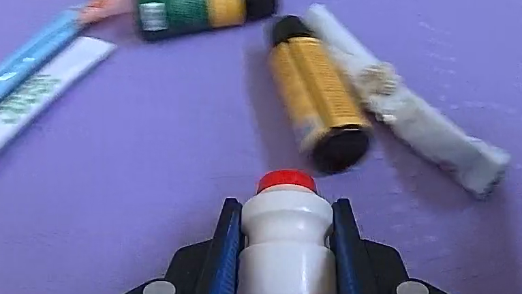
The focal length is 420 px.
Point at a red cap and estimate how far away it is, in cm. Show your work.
Pixel: (281, 178)
Edges: (259, 181), (314, 181)
Size in pixels = 314 − 259 = 55 px
Physical size ≈ 1.5 cm
Depth = focal length × physical size ÷ size in pixels = 420 × 1.5 ÷ 55 = 11.5 cm
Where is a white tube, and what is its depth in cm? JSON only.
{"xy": [84, 54], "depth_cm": 18.5}
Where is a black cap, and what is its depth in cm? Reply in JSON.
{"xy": [262, 2], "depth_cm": 19.6}
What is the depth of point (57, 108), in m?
0.169
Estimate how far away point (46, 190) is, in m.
0.141
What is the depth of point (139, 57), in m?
0.189
